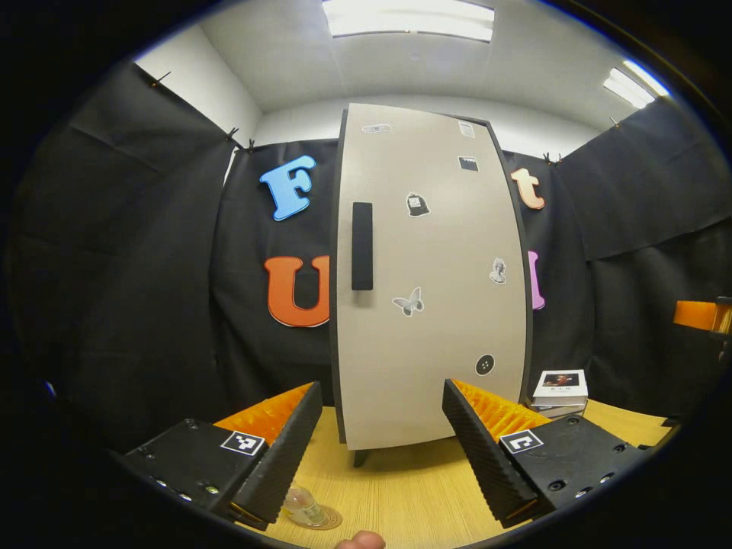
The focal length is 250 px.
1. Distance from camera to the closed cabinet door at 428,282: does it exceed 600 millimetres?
No.
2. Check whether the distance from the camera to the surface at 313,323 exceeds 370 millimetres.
Yes.
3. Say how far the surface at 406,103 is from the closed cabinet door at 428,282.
1671 millimetres.
